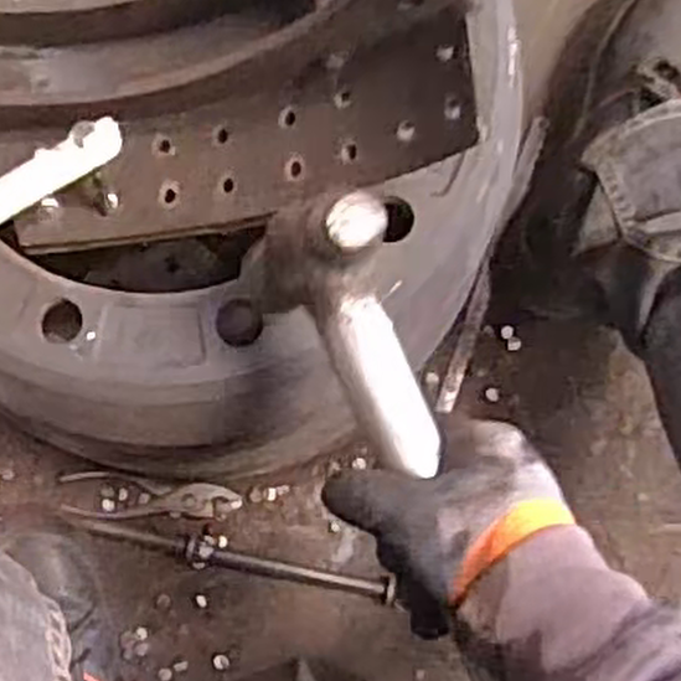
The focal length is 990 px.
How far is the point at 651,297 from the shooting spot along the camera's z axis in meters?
0.67

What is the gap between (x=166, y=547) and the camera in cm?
77.1

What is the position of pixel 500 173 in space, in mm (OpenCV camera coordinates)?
(91, -96, 612)

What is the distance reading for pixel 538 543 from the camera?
1.377 feet

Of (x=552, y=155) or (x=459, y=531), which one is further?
(x=552, y=155)

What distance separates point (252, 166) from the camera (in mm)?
603

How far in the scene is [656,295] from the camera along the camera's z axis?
0.67 meters

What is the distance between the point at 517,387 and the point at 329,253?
420 mm

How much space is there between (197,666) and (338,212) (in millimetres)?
473

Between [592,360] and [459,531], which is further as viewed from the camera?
[592,360]

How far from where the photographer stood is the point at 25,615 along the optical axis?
13.11 inches

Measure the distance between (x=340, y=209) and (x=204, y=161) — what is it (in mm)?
202

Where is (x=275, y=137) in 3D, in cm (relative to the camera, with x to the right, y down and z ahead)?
(-4.0, -11.8, 59.7)

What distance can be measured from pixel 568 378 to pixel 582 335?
0.123 feet

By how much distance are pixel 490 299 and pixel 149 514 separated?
32.7 centimetres

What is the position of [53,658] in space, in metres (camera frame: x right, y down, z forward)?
(-0.105, 0.117, 0.345)

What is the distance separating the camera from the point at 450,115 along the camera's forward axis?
0.53 meters

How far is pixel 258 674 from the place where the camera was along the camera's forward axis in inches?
30.42

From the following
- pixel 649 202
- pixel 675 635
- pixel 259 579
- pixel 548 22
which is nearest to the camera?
pixel 675 635

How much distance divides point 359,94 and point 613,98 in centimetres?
29.8

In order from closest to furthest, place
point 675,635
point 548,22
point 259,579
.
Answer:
point 675,635 < point 259,579 < point 548,22

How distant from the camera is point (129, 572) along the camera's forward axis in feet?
2.50

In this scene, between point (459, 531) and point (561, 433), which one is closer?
point (459, 531)
